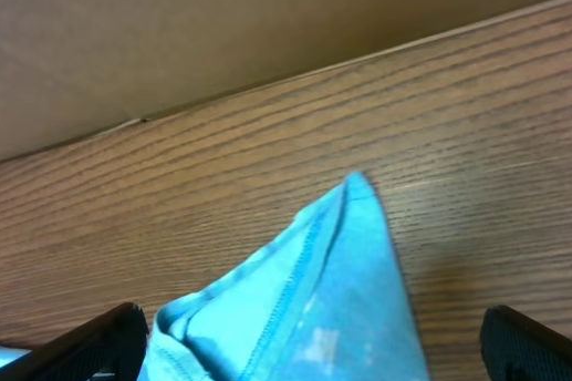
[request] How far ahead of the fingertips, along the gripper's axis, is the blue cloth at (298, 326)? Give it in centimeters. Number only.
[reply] 8.3
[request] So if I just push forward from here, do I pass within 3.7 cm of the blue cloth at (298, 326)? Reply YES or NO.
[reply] NO.
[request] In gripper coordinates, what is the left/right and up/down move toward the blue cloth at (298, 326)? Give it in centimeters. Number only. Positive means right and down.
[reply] [-0.9, 8.4]
